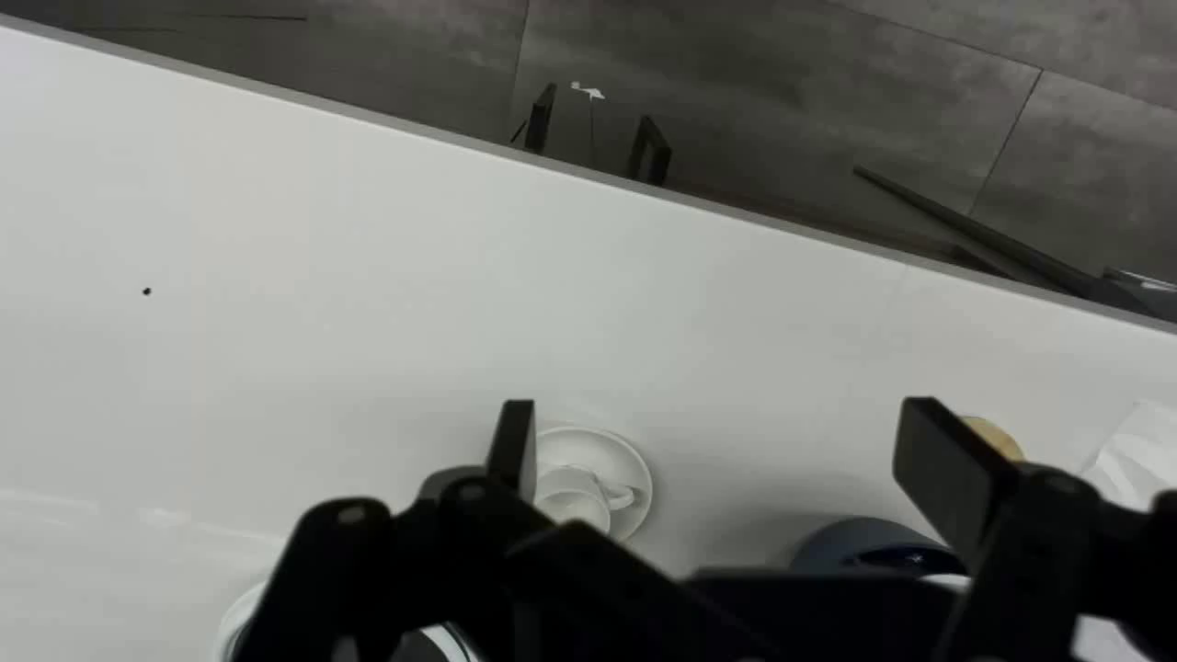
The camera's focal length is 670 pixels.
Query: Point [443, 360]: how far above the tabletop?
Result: Approximately 0.0 centimeters
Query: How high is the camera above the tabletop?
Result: Approximately 44.4 centimeters
